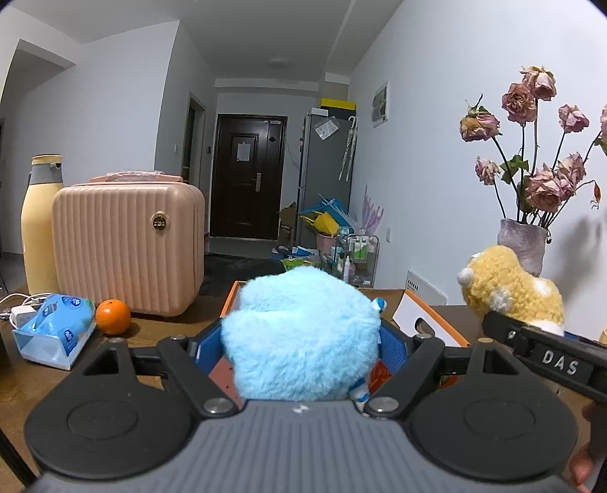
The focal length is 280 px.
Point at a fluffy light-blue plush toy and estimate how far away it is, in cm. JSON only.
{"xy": [302, 334], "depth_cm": 12.0}
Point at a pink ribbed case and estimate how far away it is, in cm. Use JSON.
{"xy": [127, 242], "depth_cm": 41.4}
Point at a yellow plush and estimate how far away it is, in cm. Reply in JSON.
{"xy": [494, 281], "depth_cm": 16.8}
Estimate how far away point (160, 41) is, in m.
2.02
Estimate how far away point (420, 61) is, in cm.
134.6
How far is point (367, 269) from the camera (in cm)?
214.6
